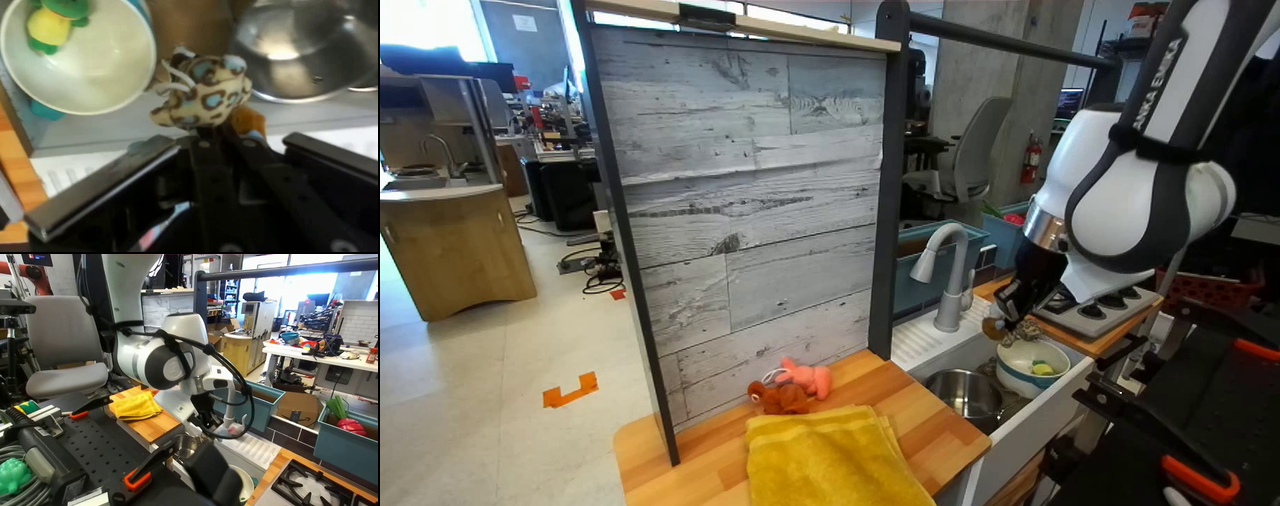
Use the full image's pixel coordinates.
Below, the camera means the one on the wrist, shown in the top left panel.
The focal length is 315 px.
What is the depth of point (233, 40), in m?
0.25
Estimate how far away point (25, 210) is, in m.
0.32
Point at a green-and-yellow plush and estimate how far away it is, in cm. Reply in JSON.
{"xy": [51, 24], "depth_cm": 26.3}
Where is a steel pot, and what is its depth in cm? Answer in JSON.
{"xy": [319, 29], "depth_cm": 28.4}
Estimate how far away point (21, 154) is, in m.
0.28
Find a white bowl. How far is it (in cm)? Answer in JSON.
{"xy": [106, 54], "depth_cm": 28.6}
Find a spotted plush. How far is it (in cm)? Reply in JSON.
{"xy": [205, 98], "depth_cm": 15.0}
